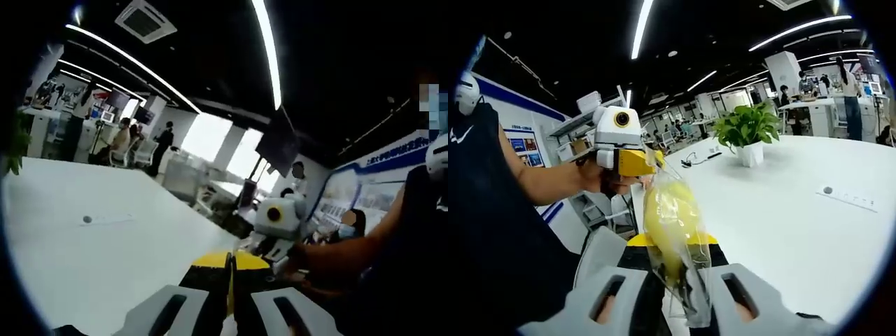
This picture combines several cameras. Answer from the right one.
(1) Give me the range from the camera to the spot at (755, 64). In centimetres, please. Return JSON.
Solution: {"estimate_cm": 406.7}
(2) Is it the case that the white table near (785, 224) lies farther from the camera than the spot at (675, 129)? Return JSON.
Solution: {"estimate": false}
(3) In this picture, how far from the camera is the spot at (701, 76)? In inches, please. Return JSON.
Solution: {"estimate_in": 190.9}
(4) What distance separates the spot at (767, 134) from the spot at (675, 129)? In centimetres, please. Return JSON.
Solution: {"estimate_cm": 538.1}
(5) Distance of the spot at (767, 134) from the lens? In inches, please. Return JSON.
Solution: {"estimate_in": 23.8}
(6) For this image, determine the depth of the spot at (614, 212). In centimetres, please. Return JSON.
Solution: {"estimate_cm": 122.9}
